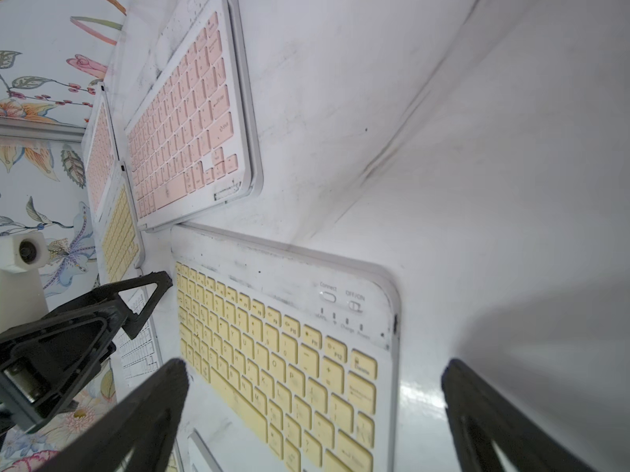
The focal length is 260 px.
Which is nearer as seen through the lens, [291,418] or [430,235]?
[430,235]

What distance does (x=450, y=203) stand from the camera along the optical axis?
0.329ft

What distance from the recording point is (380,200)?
0.12 meters

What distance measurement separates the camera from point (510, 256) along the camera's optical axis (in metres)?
0.09

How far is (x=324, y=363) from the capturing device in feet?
0.49

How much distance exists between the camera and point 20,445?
56.8 centimetres

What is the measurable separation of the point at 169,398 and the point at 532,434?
0.10 meters

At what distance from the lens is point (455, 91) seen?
95 mm

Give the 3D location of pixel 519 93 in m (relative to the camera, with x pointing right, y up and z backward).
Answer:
(0.065, 0.042, -0.083)

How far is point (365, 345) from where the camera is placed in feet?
0.43

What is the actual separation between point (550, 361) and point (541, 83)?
0.08m

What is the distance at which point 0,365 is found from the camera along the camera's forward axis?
0.17m

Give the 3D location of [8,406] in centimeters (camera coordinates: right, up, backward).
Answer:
(-20.0, -10.3, -17.4)

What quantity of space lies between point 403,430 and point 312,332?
0.06 m

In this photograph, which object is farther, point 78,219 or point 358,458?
point 78,219

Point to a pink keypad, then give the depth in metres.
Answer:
(188, 131), 0.210 metres

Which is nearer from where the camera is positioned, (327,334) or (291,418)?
(327,334)

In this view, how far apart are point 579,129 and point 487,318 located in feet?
0.20
